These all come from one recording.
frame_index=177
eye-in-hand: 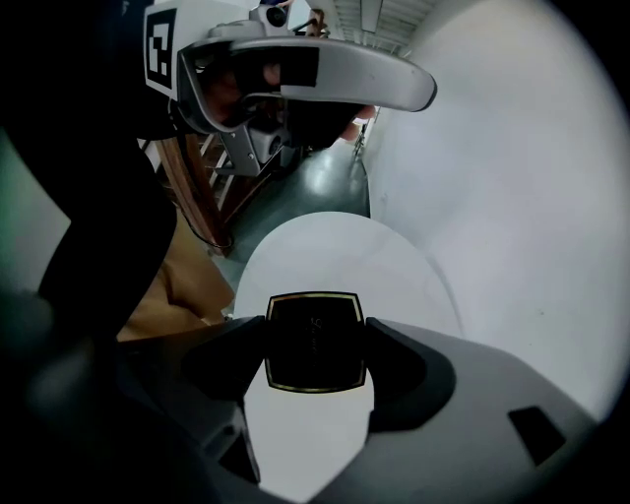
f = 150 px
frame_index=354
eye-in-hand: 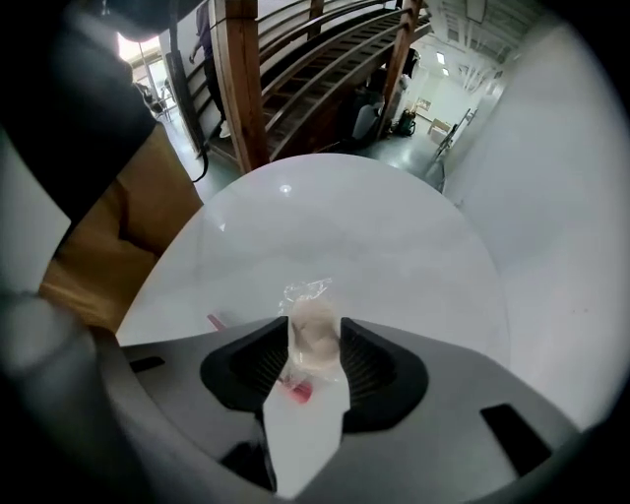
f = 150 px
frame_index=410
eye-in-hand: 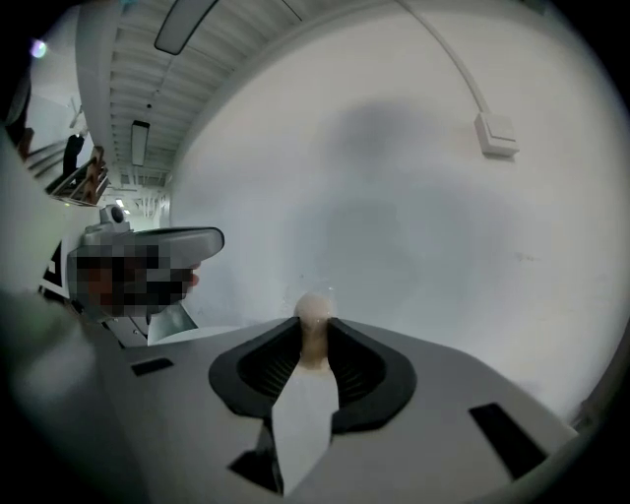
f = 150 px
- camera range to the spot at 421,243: 267 mm.
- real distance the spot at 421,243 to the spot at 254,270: 558 mm.
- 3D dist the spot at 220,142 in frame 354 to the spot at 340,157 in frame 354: 1339 mm.
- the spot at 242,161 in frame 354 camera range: 728 mm.
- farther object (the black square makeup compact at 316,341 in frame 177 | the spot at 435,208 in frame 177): The spot at 435,208 in frame 177.
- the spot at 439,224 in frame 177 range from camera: 372 mm.
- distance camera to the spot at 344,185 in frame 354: 231 mm.
